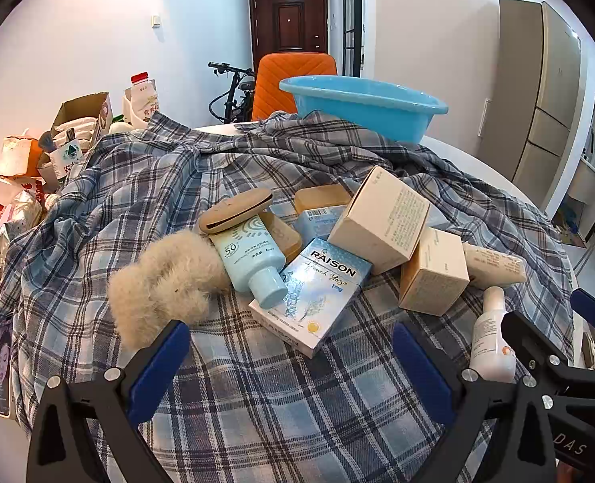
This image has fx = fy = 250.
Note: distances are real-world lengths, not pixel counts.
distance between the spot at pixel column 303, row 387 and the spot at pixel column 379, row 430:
61 millimetres
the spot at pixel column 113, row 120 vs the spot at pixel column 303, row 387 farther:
the spot at pixel column 113, row 120
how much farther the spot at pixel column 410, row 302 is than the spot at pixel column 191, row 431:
62 millimetres
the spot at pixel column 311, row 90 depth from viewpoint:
291 millimetres
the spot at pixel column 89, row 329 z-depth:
154 millimetres
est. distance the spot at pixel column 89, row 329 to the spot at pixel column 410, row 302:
281 millimetres
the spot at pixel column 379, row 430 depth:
118 millimetres
